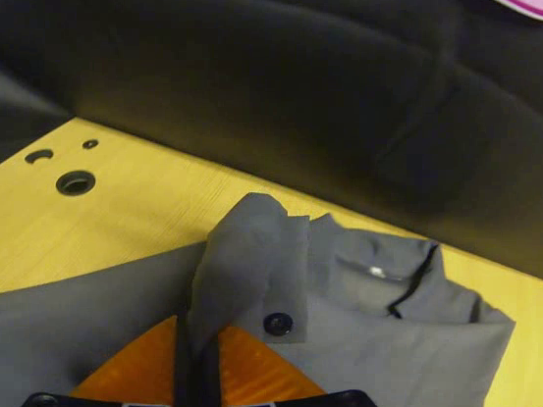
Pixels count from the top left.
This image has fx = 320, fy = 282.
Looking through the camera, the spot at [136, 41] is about 244 mm away.
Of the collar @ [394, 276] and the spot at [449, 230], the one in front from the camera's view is the collar @ [394, 276].
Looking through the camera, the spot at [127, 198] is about 352 mm away.
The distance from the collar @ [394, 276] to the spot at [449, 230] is 124 mm.
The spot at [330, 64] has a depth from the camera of 227 mm.
